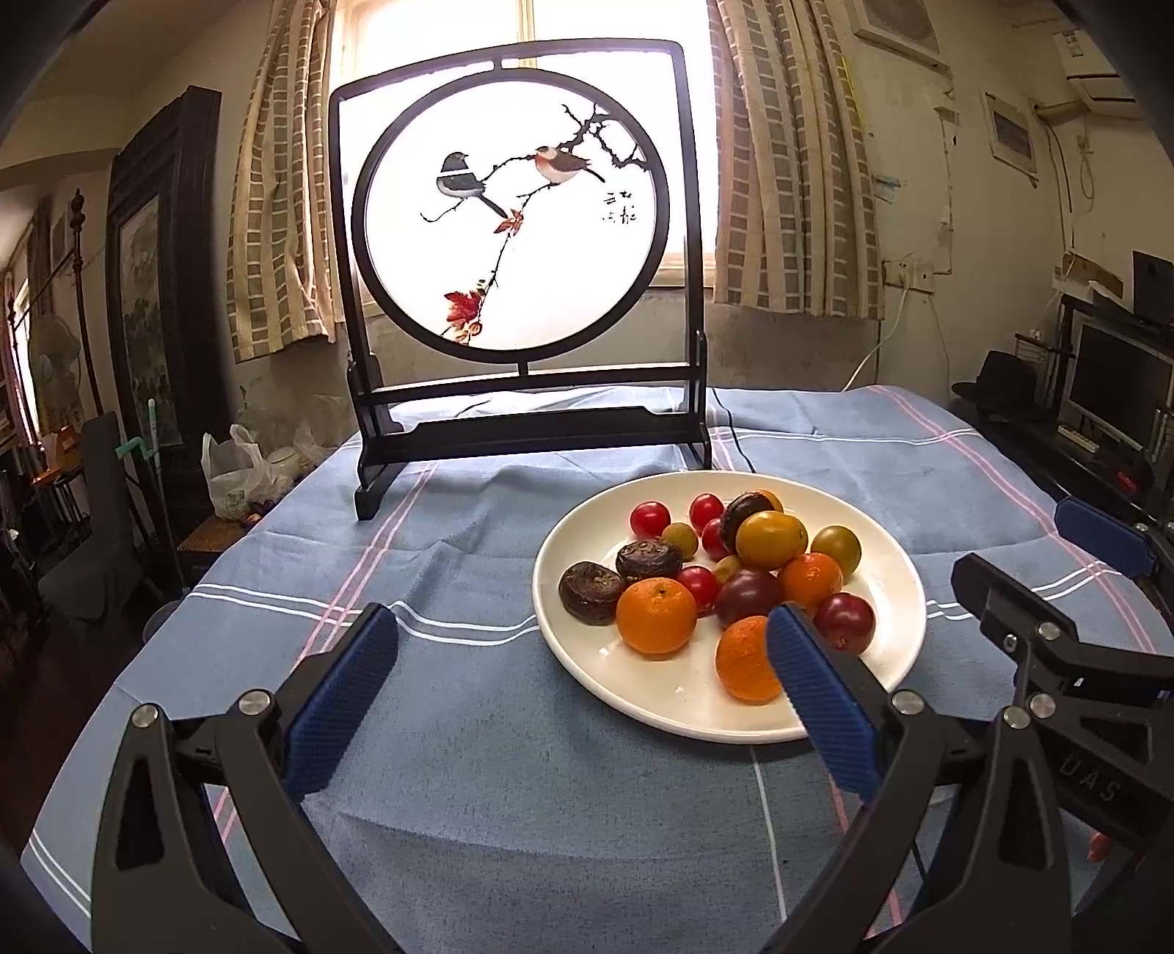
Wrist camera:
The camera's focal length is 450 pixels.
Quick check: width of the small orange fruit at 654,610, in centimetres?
4.4 centimetres
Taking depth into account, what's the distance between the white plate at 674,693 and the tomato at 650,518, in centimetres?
14.3 centimetres
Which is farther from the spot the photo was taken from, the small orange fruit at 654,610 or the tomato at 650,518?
the tomato
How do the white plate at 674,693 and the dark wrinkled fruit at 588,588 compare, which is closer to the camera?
the white plate
